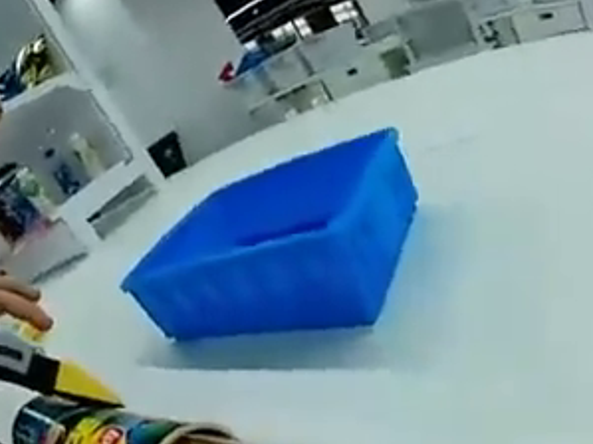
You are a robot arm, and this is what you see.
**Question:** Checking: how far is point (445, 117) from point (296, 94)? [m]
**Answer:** Best guess: 2.315 metres.

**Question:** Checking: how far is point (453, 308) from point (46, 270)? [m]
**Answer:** Best guess: 1.522 metres.

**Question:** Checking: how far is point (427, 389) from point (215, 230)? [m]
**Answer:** Best guess: 0.313 metres.

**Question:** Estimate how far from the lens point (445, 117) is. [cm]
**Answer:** That's 57.3 centimetres.

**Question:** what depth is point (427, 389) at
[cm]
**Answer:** Around 19.3 centimetres.

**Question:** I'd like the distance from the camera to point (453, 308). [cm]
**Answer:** I'd say 23.6 centimetres.

